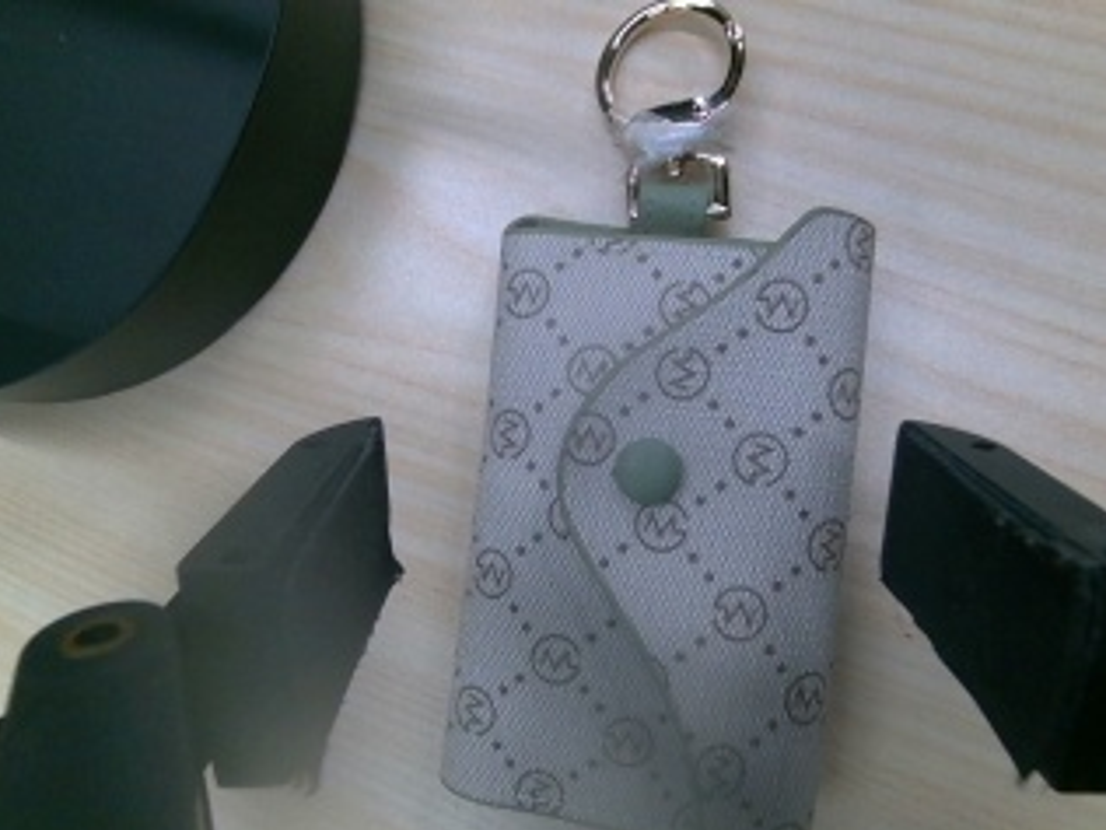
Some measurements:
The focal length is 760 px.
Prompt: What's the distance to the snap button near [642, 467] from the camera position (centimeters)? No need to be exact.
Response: It's 12 cm away.

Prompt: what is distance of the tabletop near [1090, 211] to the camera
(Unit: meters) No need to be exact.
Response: Around 0.13 m.

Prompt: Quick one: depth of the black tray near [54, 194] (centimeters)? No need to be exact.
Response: Approximately 17 cm.

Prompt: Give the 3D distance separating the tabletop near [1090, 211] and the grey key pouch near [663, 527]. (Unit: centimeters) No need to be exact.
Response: Just about 10 cm.

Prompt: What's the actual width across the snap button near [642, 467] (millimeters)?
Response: I'd put it at 11 mm.

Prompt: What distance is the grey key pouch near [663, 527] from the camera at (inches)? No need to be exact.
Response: 5 in, roughly.

